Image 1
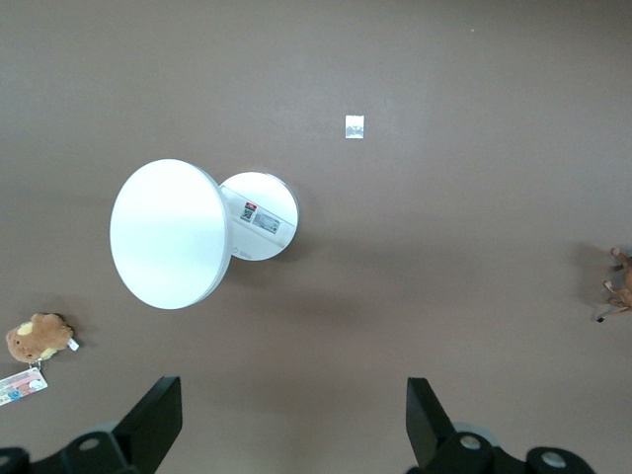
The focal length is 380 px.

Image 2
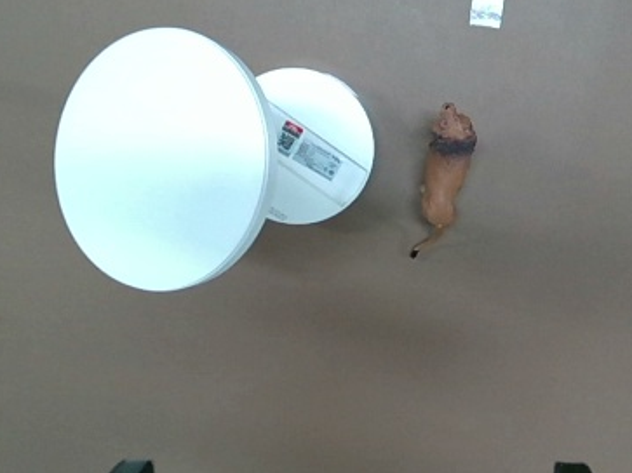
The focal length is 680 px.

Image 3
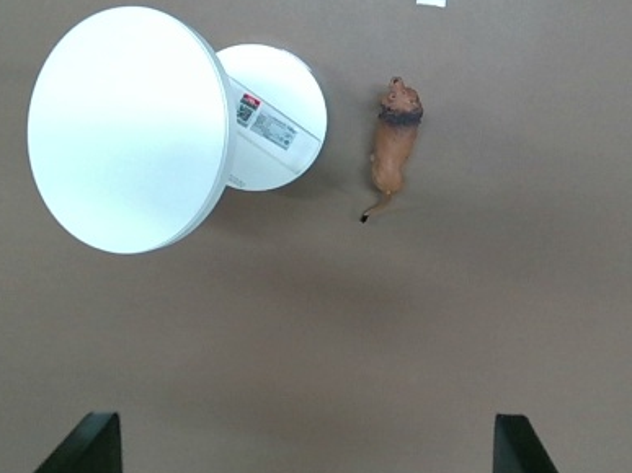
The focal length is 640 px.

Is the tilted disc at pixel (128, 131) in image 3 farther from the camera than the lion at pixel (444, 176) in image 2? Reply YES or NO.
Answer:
NO.
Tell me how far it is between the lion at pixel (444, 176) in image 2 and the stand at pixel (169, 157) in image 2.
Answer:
About 23.7 centimeters.
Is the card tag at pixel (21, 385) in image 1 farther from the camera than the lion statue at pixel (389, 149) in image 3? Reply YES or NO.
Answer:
YES.
